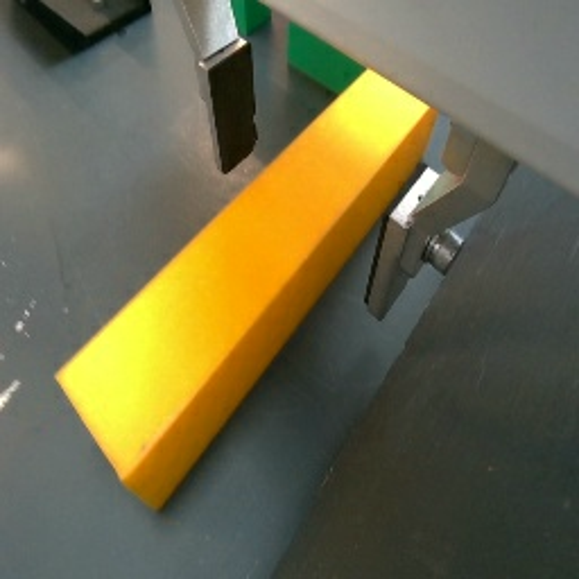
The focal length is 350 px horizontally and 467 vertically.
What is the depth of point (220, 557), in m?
0.124
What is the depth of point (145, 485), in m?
0.111
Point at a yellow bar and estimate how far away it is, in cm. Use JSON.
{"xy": [154, 387], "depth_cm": 11.1}
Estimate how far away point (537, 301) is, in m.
0.119
